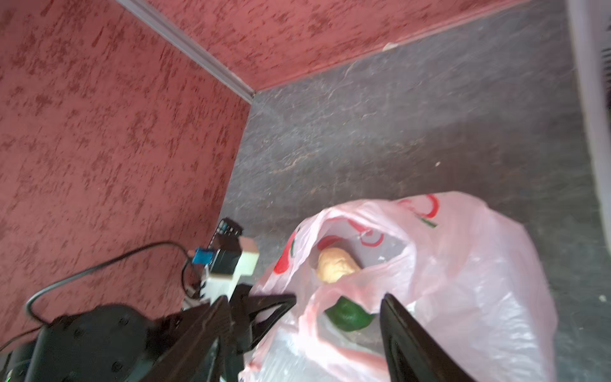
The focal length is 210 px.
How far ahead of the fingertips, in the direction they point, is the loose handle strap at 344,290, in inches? 2.5in
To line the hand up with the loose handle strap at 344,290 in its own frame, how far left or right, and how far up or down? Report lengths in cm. Right: 3.8cm / down: 7.1cm
